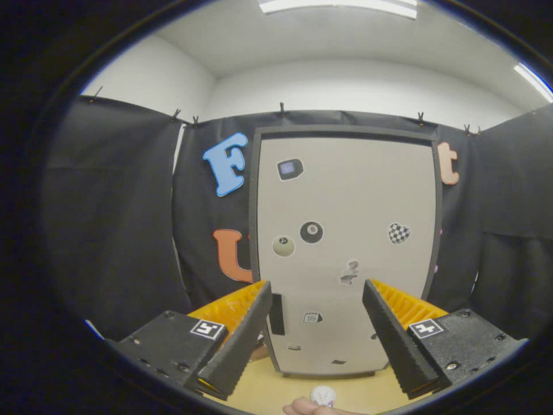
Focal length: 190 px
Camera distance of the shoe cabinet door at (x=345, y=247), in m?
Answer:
That's 0.295 metres.
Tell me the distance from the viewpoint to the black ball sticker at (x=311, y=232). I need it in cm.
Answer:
Roughly 30.8 centimetres.
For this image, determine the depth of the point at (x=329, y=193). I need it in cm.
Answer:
Close to 30.1 centimetres.
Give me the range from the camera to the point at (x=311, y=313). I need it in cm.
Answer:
The depth is 30.7 centimetres.
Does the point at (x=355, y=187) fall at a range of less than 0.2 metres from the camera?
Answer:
No.
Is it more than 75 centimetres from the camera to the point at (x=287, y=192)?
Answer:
No.
